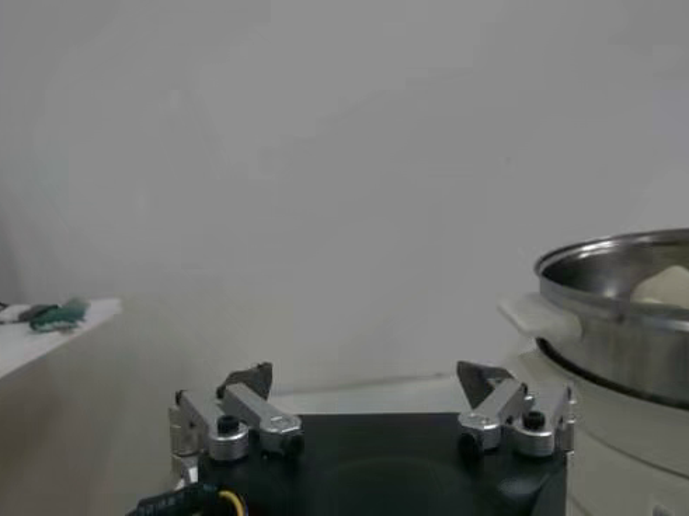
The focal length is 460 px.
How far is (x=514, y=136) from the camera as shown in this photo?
663mm

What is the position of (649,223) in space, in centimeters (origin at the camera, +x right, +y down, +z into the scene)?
(44.9, -5.1, 67.5)

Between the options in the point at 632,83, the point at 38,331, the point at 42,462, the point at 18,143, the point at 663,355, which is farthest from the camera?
the point at 42,462

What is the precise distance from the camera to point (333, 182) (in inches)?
27.08

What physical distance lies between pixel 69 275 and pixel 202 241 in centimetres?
22.8

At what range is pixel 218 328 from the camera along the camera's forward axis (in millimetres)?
740

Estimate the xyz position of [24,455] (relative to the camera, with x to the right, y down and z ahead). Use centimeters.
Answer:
(-56.3, 34.7, 79.8)

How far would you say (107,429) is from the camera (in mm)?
783

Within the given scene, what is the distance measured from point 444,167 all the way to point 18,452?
869 millimetres

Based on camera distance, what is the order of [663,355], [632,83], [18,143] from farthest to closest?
1. [18,143]
2. [632,83]
3. [663,355]

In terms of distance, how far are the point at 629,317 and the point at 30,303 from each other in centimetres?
82.5

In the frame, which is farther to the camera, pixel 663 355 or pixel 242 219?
pixel 242 219

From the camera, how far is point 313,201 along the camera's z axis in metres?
0.694

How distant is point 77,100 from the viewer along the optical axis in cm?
67.9

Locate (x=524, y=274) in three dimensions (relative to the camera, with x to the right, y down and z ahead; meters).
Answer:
(0.273, 0.025, 0.702)

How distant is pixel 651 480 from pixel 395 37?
587mm

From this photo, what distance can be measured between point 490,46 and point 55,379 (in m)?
0.862

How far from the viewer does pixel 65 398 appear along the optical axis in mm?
774

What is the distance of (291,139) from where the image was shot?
2.225 ft

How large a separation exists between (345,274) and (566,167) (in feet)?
1.176

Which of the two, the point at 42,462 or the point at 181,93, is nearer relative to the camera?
the point at 181,93

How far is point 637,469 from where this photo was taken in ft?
1.160
